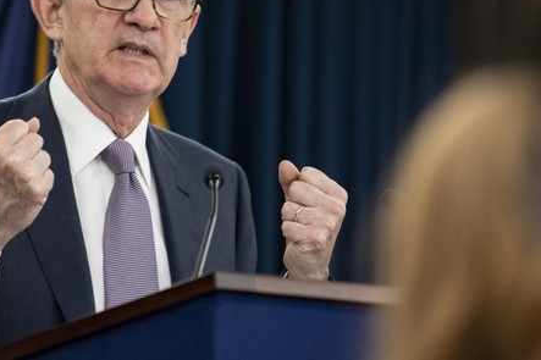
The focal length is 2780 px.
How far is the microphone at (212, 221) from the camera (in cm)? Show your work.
Edges: (214, 168), (201, 277)
True size across the line of sight ≈ 22.1 cm
Size in the image = sqrt((214 - 201)^2 + (277 - 168)^2) = 110 px
Distance = focal length * true size / size in the image = 2780 * 22.1 / 110 = 558.5 cm
